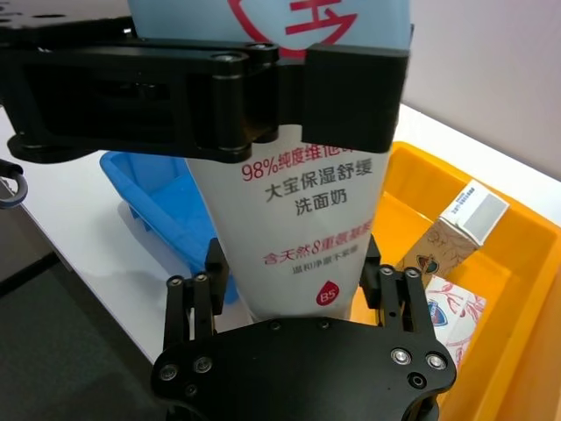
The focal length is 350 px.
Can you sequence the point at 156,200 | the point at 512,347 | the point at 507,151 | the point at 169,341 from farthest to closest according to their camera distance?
the point at 507,151 > the point at 156,200 > the point at 512,347 > the point at 169,341

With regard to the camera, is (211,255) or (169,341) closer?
(169,341)

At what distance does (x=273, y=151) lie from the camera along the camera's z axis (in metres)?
0.09

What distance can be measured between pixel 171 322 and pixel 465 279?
0.30 metres

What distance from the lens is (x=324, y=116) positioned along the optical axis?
68mm

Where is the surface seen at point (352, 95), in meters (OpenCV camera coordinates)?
(0.015, -0.024, 0.072)

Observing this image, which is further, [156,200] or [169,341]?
[156,200]

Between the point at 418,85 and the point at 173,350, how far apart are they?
501mm

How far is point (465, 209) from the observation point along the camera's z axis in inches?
10.07

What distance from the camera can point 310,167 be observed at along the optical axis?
0.314 feet

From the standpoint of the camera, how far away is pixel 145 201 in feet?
0.98

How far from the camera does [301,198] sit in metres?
0.10

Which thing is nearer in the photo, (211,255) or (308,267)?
(308,267)

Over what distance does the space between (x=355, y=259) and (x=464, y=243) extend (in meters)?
0.16

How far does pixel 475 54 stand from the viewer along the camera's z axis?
41.9 cm

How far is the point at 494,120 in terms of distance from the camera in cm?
45.2

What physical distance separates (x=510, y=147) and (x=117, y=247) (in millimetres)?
500

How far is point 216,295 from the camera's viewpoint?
0.15 meters

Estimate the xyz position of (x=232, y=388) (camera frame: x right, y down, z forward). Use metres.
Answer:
(-0.015, 0.053, 0.102)

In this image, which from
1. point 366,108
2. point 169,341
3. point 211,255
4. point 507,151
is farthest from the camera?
point 507,151

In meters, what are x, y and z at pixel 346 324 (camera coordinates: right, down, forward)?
(0.022, 0.040, 0.119)

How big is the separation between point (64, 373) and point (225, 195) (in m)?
0.99

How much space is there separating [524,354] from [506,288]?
99 mm
